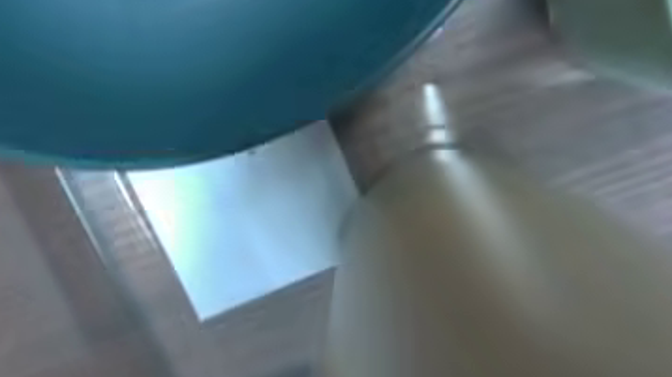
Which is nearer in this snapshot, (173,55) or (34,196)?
(173,55)

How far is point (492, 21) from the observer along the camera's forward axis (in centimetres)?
20.5

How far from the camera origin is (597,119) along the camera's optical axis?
21.1 centimetres

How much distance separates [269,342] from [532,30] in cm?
14.1

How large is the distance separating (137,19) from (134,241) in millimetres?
83

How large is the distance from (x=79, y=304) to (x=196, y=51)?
0.12m

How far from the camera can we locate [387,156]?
0.21m

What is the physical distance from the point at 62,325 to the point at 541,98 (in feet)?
0.63

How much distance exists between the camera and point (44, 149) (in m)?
0.12

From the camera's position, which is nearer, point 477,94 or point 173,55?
point 173,55

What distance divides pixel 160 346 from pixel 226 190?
0.07 meters

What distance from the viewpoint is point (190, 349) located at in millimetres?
225

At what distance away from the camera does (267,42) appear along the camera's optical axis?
0.528 ft

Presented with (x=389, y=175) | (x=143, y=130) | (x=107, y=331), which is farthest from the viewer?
(x=107, y=331)

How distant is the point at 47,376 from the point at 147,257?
0.07m

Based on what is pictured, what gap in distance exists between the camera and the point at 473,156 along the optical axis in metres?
0.20

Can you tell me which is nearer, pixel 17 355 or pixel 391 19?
pixel 391 19

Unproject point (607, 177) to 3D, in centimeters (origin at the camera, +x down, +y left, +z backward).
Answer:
(-0.3, -9.2, -21.5)

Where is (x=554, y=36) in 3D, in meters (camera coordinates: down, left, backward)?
(-0.048, -0.070, -0.206)

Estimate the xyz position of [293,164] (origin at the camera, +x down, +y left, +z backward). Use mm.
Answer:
(-8, 15, -209)

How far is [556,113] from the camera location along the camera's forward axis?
0.21 meters

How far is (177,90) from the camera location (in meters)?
0.15

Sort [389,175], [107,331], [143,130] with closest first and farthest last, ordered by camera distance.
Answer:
[143,130] < [389,175] < [107,331]
